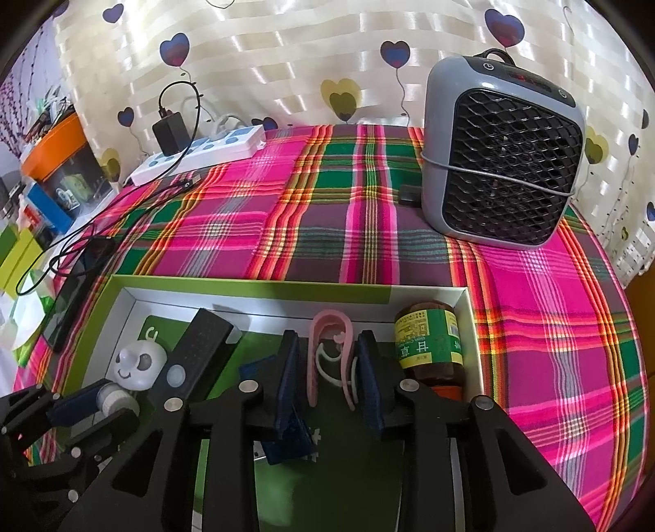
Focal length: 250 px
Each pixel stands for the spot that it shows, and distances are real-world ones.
Input: How far are pixel (396, 167) and pixel (358, 102) from each other?
Output: Best guess: 16.2 cm.
Input: Tell me the distance between the camera and pixel (354, 391).
Output: Roughly 11.2 cm from the viewpoint.
Input: Depth difference? pixel (396, 167) vs. pixel (276, 482).
Output: Just about 15.6 cm.
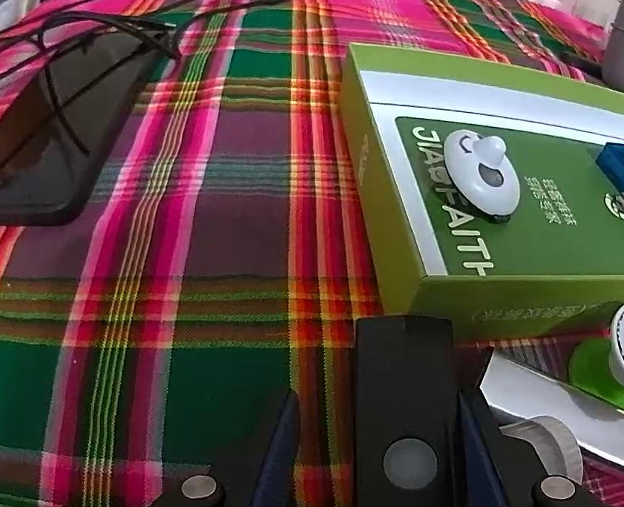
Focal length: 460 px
Input: How far are pixel (556, 98) and pixel (539, 42) from each other?
Output: Best guess: 18.4 cm.
Input: Tell me the distance between the camera and pixel (68, 155).
Output: Roughly 17.8 cm from the viewpoint.
Input: Depth difference? pixel (539, 42) vs. pixel (390, 325).
Output: Just about 23.9 cm.
